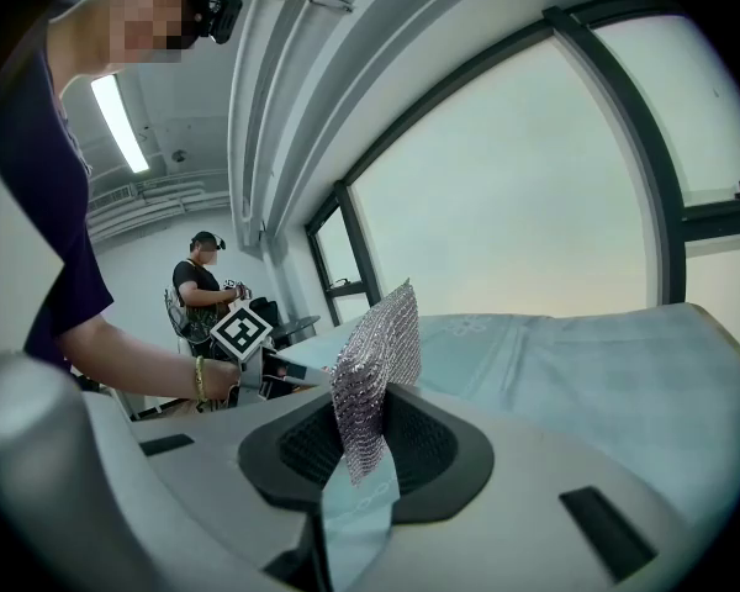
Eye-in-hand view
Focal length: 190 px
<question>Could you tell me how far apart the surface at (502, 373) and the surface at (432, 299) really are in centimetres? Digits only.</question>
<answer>89.3</answer>
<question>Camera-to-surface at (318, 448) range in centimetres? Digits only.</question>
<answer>7.0</answer>
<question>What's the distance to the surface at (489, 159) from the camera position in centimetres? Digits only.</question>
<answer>62.8</answer>
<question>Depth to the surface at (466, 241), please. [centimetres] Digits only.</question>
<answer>86.1</answer>
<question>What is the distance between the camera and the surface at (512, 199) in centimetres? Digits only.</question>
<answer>62.4</answer>
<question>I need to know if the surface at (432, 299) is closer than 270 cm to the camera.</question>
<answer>Yes</answer>
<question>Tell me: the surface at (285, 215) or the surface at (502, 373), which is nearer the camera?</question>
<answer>surface at (502, 373)</answer>
